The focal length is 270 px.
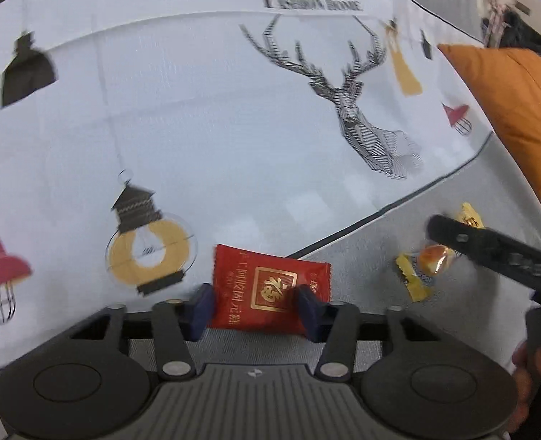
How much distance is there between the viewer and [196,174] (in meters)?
0.191

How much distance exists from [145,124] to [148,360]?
0.162 meters

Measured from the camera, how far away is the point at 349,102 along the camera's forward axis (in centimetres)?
26.2

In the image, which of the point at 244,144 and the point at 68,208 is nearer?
the point at 68,208

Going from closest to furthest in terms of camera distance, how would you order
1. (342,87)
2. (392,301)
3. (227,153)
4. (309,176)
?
(392,301) → (227,153) → (309,176) → (342,87)

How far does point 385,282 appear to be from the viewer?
18.6cm

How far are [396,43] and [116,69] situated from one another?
1.179 feet

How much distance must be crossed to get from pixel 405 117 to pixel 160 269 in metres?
0.328

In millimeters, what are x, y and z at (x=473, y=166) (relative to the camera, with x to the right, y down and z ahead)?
(299, -80, 306)

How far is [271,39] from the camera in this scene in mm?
219

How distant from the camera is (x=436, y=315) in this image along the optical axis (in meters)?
0.173

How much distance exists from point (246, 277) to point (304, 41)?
0.238 m

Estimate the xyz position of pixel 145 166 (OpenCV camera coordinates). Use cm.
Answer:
(-9.0, -3.9, 17.7)

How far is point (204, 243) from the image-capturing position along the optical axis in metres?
0.180

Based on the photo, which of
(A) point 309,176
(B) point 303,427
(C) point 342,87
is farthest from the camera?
(C) point 342,87

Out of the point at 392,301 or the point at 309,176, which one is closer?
the point at 392,301

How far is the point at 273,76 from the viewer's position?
224 mm

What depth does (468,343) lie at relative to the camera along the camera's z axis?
15.9 cm

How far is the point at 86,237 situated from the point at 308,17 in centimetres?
29.7

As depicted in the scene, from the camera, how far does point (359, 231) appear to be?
0.211m

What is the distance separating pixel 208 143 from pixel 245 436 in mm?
192

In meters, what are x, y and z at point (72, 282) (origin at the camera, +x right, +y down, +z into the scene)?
(-0.134, 0.042, 0.142)
